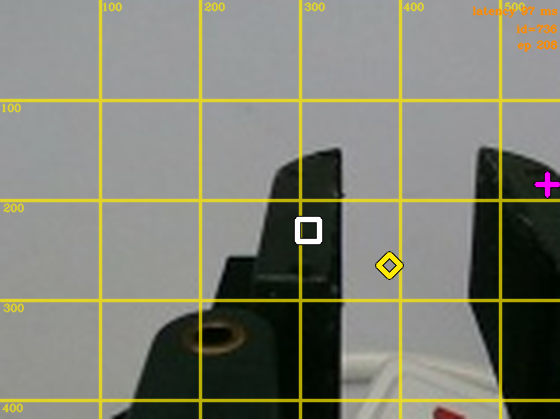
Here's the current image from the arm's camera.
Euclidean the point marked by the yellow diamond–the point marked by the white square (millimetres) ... 136
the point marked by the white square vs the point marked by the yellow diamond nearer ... point marked by the white square
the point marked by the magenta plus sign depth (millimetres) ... 100
